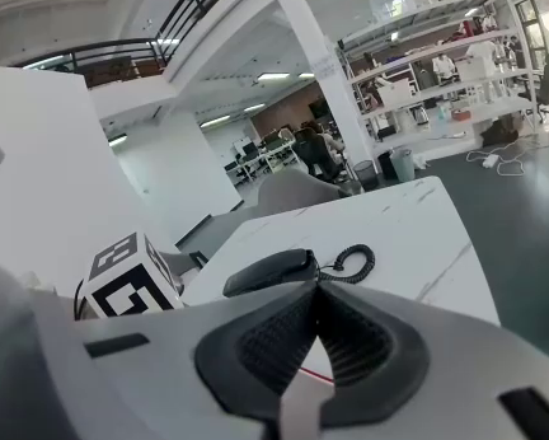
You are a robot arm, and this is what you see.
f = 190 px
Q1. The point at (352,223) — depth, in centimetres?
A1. 41.6 centimetres from the camera.

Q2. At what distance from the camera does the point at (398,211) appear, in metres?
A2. Depth: 0.351 metres.

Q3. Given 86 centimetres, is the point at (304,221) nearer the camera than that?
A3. yep

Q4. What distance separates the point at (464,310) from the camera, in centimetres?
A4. 15.1 centimetres, roughly.

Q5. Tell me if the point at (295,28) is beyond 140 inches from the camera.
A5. nope

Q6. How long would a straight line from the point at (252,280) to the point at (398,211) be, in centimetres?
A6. approx 32.7 centimetres

